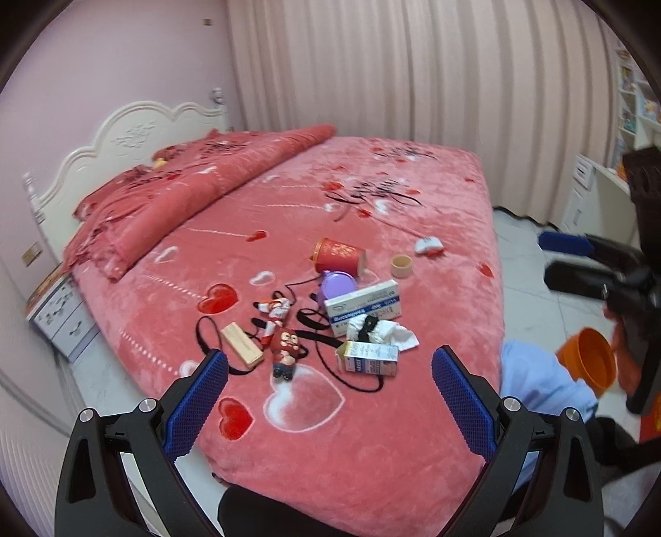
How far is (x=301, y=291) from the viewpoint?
469 millimetres

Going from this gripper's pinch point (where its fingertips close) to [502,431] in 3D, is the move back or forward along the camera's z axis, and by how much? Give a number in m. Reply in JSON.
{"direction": "back", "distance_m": 0.072}

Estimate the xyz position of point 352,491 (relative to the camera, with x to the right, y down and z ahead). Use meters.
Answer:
(0.026, 0.226, 0.209)

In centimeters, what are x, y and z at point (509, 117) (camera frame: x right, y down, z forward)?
(129.1, -118.9, 115.9)

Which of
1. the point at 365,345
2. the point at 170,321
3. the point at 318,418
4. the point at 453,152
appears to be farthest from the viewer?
the point at 453,152

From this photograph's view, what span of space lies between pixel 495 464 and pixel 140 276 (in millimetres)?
795

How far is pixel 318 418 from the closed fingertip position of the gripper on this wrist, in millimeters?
200

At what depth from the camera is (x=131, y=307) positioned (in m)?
0.49

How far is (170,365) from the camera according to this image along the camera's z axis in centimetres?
36.1

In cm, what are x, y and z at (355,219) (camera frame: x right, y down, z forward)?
(7.1, -17.1, 65.3)

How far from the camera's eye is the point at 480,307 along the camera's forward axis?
0.40 metres

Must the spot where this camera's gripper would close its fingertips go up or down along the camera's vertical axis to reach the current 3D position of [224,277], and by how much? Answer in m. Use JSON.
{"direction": "up", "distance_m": 0.050}

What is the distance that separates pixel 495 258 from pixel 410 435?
470mm

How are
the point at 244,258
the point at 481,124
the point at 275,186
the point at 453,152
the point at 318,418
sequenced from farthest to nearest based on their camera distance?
the point at 481,124 → the point at 453,152 → the point at 275,186 → the point at 244,258 → the point at 318,418

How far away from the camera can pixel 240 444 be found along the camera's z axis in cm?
26.2

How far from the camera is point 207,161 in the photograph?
1122 millimetres

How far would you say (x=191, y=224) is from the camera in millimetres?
777

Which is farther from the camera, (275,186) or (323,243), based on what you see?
(275,186)

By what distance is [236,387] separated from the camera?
325 mm

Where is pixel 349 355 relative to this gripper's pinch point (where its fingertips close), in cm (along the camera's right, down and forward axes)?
(2.7, 5.4, 18.1)

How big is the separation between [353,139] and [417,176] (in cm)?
82.8

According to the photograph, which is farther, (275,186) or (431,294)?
(275,186)

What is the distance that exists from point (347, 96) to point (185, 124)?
137.1cm

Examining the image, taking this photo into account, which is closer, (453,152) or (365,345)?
(365,345)

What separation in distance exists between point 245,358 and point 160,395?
0.602 ft

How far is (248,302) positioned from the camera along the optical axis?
45.6 centimetres

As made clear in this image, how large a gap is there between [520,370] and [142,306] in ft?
2.53
